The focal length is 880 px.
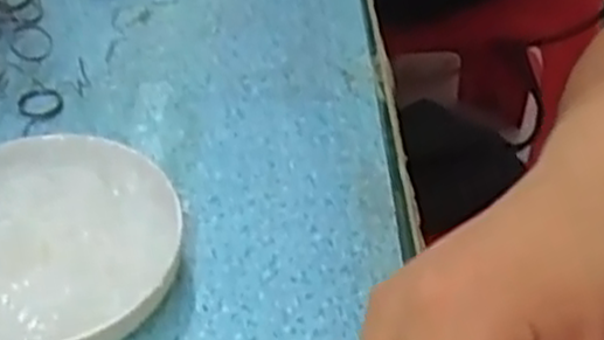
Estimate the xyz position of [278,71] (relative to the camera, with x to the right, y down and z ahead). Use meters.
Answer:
(-0.010, -0.042, 0.378)

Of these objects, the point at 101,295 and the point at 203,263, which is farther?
the point at 203,263

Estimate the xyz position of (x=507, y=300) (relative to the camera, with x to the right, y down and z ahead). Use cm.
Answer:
(3.9, 2.5, 16.6)

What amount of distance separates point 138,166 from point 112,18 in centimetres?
12.0

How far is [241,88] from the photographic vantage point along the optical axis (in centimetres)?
37.1

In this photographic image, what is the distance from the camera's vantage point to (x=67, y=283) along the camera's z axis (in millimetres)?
269

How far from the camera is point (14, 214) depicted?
0.29 meters

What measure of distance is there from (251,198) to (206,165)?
0.02m

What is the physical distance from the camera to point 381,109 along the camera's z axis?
366 mm

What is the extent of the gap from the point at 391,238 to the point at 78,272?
110 mm

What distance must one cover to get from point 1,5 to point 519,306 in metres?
0.31

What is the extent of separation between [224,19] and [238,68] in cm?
3.7

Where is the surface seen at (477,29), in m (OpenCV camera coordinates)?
(0.183, -0.147, 0.930)

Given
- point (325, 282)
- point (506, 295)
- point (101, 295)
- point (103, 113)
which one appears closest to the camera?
point (506, 295)

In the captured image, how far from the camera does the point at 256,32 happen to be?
0.40 meters

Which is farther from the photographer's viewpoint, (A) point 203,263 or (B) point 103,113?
(B) point 103,113

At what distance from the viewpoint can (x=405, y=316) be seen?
0.17m

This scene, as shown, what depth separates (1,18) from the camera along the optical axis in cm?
39.0

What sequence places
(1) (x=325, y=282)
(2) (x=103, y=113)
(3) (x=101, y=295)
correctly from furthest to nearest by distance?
(2) (x=103, y=113) → (1) (x=325, y=282) → (3) (x=101, y=295)

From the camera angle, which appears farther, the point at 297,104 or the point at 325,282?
the point at 297,104

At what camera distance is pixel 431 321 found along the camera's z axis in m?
0.17

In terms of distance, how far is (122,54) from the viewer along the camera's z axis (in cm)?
38.6

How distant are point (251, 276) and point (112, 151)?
0.07 meters
